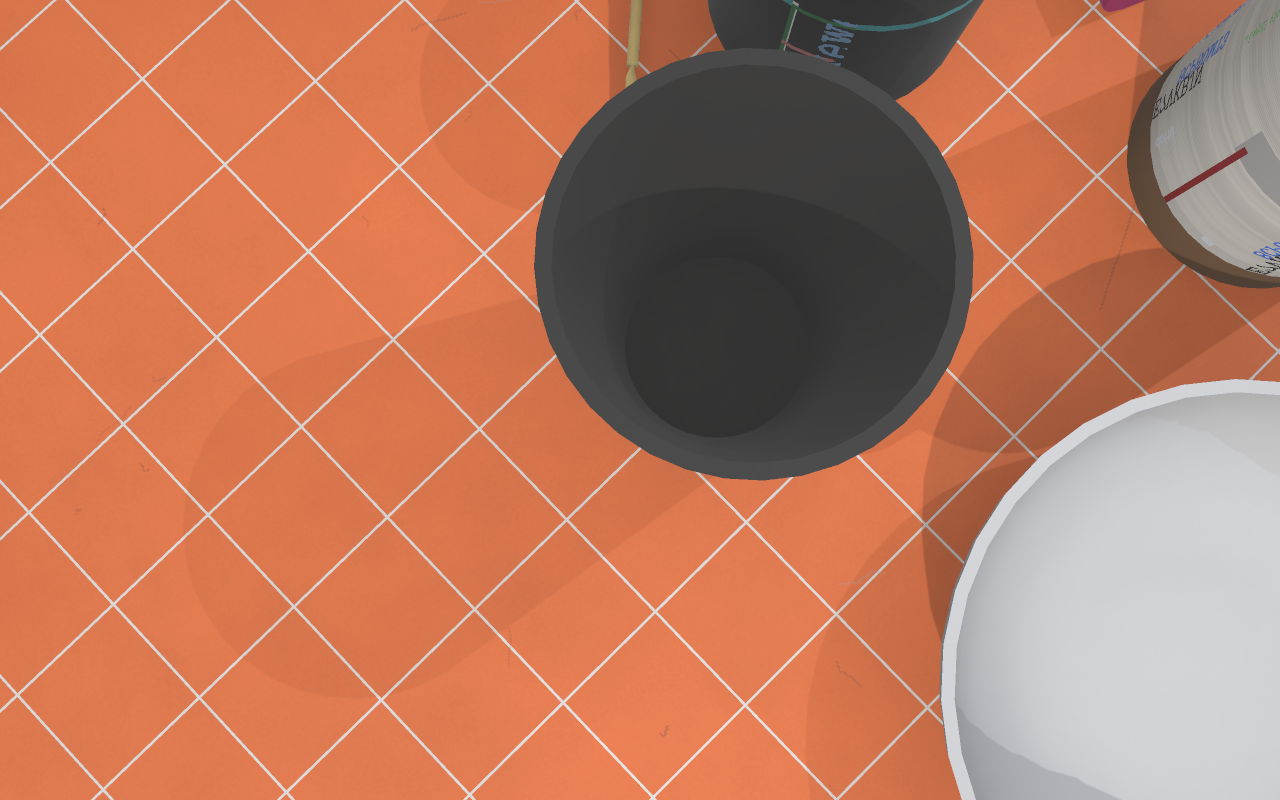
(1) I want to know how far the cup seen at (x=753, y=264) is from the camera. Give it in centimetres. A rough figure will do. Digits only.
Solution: 31
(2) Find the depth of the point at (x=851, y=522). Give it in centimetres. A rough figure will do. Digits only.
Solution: 31
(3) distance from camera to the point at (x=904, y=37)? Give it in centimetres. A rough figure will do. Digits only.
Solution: 27
